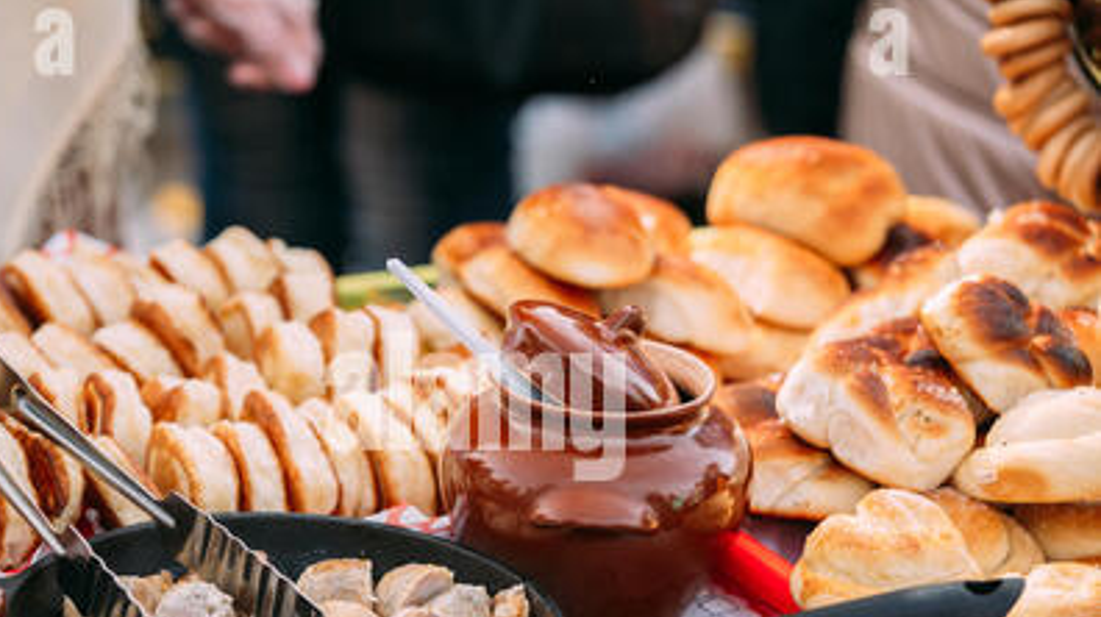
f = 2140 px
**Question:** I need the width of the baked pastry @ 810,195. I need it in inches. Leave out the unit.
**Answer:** 2.6

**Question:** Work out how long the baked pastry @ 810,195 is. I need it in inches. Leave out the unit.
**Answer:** 4.7

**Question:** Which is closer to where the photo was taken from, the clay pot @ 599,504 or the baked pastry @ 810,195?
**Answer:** clay pot

